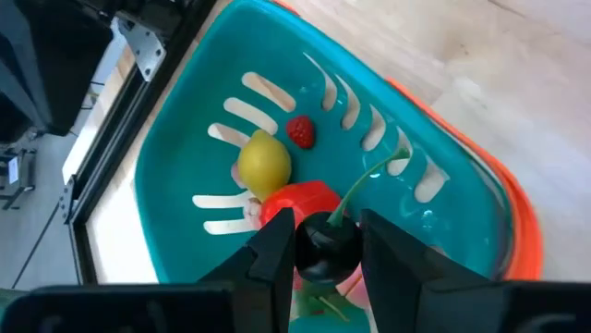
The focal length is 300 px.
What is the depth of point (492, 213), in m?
0.11
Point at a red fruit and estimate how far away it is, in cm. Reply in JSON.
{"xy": [300, 125], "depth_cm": 24.1}
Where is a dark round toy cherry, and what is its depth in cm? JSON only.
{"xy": [329, 246], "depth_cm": 9.5}
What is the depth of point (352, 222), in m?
0.10
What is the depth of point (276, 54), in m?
0.22
